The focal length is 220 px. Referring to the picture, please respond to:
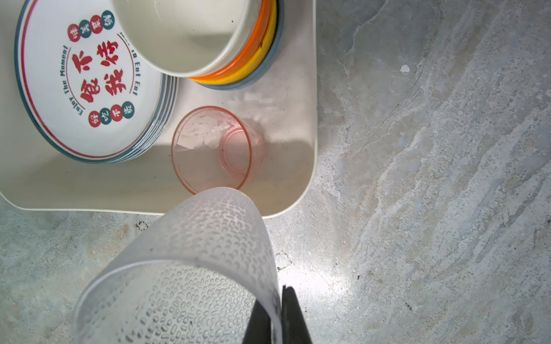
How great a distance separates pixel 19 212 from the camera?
0.35 metres

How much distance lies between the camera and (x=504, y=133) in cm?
20.9

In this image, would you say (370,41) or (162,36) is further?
(370,41)

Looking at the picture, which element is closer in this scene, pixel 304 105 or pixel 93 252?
pixel 304 105

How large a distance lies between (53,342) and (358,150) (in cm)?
55.9

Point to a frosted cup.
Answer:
[182, 278]

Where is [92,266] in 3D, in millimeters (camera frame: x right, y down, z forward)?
(-277, 133, 333)

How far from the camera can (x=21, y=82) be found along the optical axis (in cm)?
26.0

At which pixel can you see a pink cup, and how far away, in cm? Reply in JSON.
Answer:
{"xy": [217, 149], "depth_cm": 26.5}

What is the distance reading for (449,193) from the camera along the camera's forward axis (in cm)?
22.5

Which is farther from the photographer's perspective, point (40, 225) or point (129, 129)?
point (40, 225)

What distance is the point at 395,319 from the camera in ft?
0.82

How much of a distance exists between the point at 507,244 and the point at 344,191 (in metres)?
0.16

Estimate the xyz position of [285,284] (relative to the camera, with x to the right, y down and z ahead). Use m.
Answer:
(0.012, 0.129, 0.271)

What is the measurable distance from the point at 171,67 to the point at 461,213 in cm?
29.4

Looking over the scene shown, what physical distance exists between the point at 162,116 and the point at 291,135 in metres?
0.14

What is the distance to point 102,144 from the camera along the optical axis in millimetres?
261

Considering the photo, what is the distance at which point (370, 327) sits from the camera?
25.6 centimetres

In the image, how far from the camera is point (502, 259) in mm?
221
